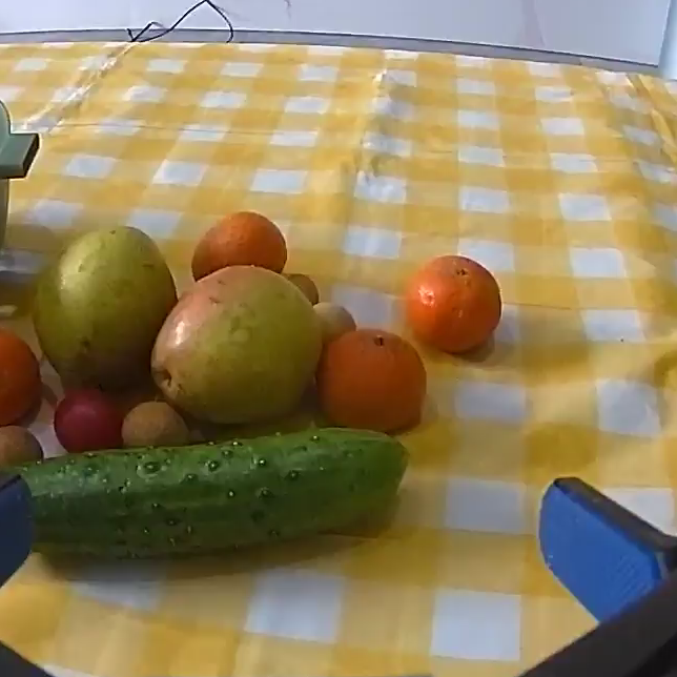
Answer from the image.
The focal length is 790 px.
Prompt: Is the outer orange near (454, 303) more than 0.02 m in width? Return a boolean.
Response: True

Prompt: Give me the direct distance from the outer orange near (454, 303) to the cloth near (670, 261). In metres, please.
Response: 0.161 m.

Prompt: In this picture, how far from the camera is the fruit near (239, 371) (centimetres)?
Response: 29.5 cm.

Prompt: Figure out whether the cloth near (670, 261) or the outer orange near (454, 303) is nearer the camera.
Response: The outer orange.

